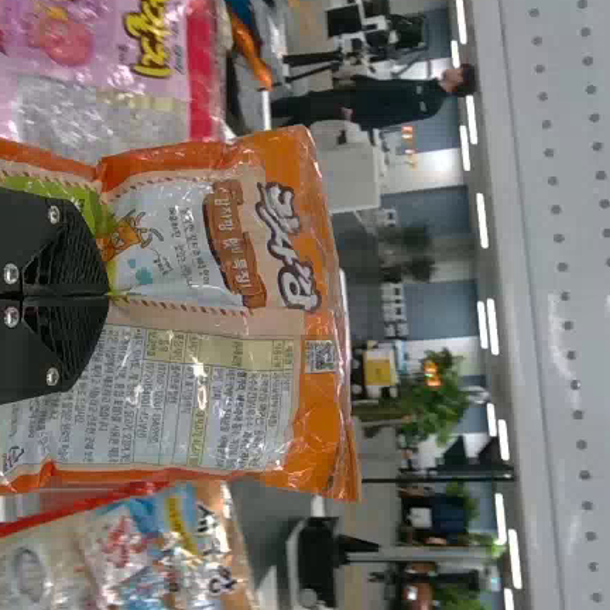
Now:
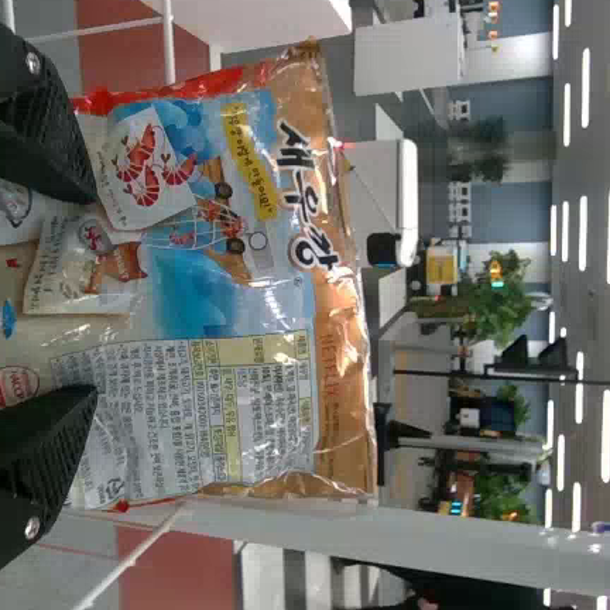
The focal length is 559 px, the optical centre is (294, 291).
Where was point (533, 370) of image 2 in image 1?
[473, 470]
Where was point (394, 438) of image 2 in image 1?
[343, 553]
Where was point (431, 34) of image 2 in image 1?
[353, 160]
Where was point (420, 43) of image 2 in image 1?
[344, 167]
